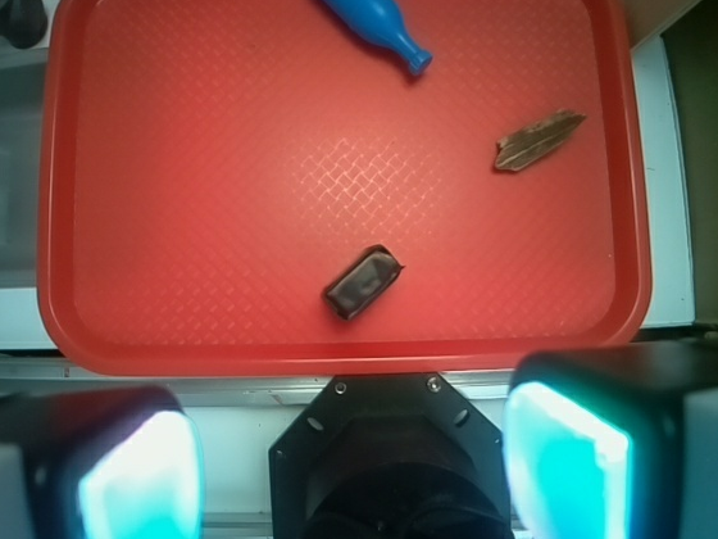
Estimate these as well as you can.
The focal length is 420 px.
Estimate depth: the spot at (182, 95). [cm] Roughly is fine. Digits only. 29
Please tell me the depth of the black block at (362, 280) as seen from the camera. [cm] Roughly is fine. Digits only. 24
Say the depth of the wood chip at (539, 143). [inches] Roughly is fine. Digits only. 11
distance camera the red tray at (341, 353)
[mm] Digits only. 273
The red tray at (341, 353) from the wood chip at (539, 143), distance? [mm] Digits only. 194
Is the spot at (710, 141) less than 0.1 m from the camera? No.
